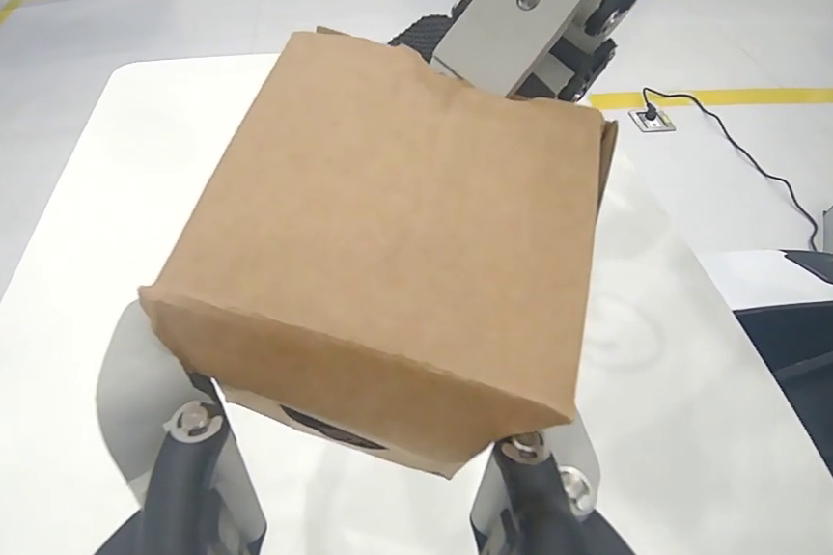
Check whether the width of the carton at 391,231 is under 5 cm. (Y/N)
N
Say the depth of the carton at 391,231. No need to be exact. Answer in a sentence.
The picture puts the carton at 391,231 at a depth of 9 cm.
